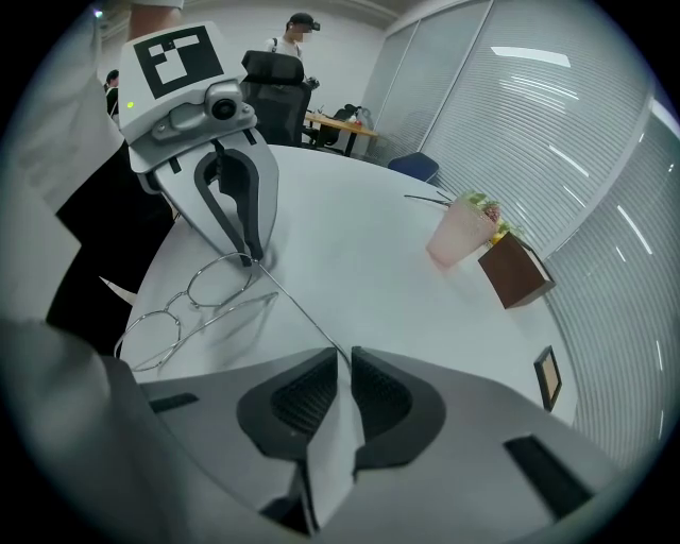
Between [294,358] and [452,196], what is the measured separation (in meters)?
0.833

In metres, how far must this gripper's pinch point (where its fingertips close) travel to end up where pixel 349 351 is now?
0.034

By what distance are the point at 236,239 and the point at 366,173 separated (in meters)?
0.431

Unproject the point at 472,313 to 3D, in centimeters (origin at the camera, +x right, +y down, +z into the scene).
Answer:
(19.6, 6.6, 20.1)

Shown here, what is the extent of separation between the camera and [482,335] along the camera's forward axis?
0.182 metres

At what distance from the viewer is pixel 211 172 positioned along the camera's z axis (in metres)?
0.100

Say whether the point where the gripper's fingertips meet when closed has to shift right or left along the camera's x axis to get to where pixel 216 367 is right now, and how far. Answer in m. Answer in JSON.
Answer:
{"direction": "left", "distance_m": 0.090}

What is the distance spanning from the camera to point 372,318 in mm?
158

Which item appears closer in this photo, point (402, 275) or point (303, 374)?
point (303, 374)

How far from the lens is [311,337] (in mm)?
132

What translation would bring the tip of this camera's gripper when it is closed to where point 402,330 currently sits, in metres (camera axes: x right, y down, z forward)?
(0.069, 0.010, 0.051)

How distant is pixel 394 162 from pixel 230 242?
134.3 centimetres

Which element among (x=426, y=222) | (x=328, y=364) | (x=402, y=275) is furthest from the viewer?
(x=426, y=222)

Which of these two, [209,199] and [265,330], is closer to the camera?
[209,199]

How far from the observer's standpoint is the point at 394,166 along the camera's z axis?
41.32 inches

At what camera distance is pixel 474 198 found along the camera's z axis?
36.7 cm

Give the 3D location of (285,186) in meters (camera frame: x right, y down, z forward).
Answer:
(-0.105, -0.154, 0.267)

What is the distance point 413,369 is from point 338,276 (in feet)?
0.399

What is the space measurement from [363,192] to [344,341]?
30.6 cm

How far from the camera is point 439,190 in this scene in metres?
0.584

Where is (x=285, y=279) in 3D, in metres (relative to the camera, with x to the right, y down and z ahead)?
(-0.058, 0.010, 0.158)

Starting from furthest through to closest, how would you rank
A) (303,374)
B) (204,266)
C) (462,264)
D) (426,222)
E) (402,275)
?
(426,222) > (462,264) > (402,275) > (204,266) > (303,374)

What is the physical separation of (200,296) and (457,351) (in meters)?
0.282

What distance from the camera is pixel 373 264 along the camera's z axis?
20.5 cm

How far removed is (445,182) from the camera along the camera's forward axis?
2.750 ft

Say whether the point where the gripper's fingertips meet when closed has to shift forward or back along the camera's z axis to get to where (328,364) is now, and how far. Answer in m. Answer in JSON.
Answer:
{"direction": "back", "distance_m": 0.019}

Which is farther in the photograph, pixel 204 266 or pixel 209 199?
pixel 204 266
